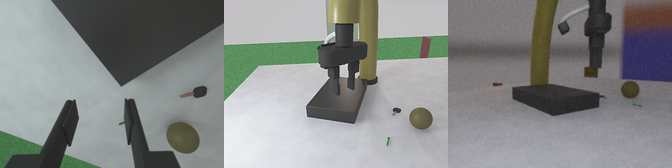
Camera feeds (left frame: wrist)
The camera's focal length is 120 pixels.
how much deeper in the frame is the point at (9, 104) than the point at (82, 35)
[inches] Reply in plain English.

The point at (9, 104) is farther from the camera than the point at (82, 35) by 4.1 inches.

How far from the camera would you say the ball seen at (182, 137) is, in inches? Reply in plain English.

The ball seen at (182, 137) lies at roughly 9.2 inches from the camera.

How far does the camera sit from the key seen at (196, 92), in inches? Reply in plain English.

The distance from the camera to the key seen at (196, 92) is 9.3 inches.

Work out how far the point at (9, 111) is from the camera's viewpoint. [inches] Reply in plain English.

The depth at the point at (9, 111) is 10.4 inches.

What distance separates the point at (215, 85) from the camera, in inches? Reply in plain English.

In this image, the depth of the point at (215, 85) is roughly 9.2 inches.

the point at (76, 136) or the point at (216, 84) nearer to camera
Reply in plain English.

Between the point at (76, 136) and the point at (216, 84), the one that comes first in depth is the point at (216, 84).

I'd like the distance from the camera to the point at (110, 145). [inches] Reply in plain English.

Seen from the camera, the point at (110, 145) lies at a depth of 12.6 inches.

